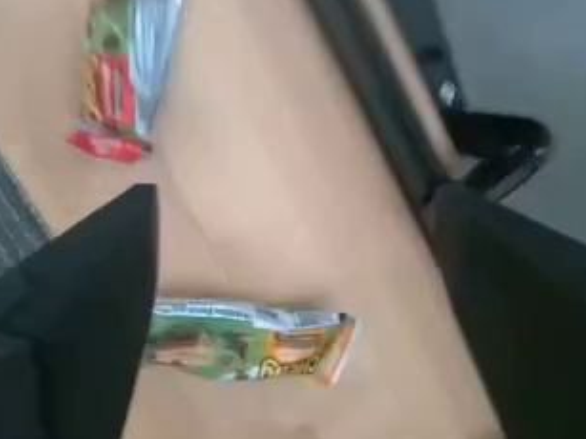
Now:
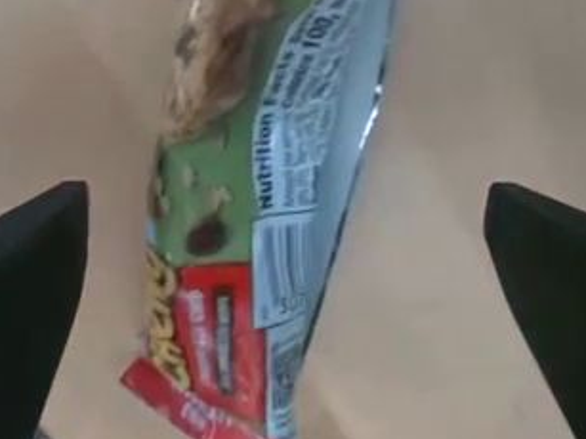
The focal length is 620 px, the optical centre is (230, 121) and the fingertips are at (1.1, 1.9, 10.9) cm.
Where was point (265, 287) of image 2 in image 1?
[134, 67]
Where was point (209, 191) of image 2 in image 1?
[111, 25]
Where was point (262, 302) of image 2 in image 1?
[133, 73]
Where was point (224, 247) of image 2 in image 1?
[117, 47]
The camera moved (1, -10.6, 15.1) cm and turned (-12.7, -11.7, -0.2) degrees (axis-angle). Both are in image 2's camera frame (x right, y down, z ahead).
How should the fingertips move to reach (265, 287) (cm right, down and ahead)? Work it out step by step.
In image 1: (134, 67)
Lens distortion: small
With the camera's turn undone = (134, 67) rotated by (12.7, 11.7, 0.2) degrees = (261, -76)
Shift in y = -76 − 287 = -363 px
Pixels from centre = -76 − 121 = -197 px
Depth = (focal length × move down − pixels from centre × move ahead) / shift = (620 × (-10.6) − (-197) × 15.1) / (-363) = (-6572 − (-2974.7)) / (-363) = -3597.3 / (-363) = 9.9 cm
Right of the camera = (x − centre x) × depth / focal length = (265 − 230) × 9.9 / 620 = 0.6 cm
Down from the camera = (y − centre y) × depth / focal length = (287 − 121) × 9.9 / 620 = 2.7 cm
Offset = (right, down, depth) − fingertips = (0.6, 2.7, 9.9) − (1.1, 1.9, 10.9) = (-0.5, 0.8, -1.0) cm
Between the fingers? yes
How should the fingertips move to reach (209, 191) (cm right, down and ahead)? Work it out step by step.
In image 1: (111, 25)
Lens distortion: small
With the camera's turn undone = (111, 25) rotated by (12.7, 11.7, 0.2) degrees = (237, -121)
Shift in y = -121 − 191 = -312 px
Pixels from centre = -121 − 121 = -242 px
Depth = (focal length × move down − pixels from centre × move ahead) / shift = (620 × (-10.6) − (-242) × 15.1) / (-312) = (-6572 − (-3654.2)) / (-312) = -2917.8 / (-312) = 9.4 cm
Right of the camera = (x − centre x) × depth / focal length = (209 − 230) × 9.4 / 620 = -0.3 cm
Down from the camera = (y − centre y) × depth / focal length = (191 − 121) × 9.4 / 620 = 1.1 cm
Offset = (right, down, depth) − fingertips = (-0.3, 1.1, 9.4) − (1.1, 1.9, 10.9) = (-1.4, -0.8, -1.5) cm
Between the fingers? maybe
